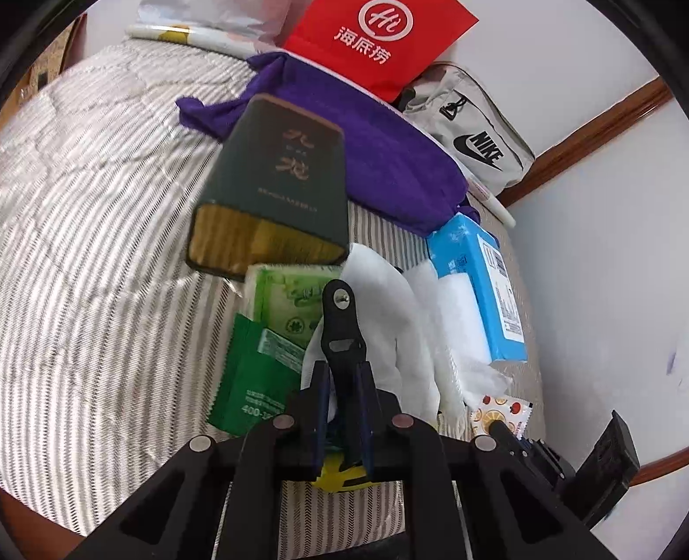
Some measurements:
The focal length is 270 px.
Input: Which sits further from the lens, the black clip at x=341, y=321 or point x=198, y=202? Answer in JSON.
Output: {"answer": "black clip at x=341, y=321"}
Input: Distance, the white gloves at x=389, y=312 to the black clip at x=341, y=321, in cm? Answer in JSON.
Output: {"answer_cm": 2.6}
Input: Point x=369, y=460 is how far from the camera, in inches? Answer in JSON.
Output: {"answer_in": 2.6}
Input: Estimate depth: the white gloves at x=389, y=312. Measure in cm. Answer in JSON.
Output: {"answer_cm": 13.3}
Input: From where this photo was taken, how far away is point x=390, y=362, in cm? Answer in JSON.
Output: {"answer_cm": 12.9}
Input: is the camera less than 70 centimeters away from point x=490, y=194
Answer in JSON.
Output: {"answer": true}
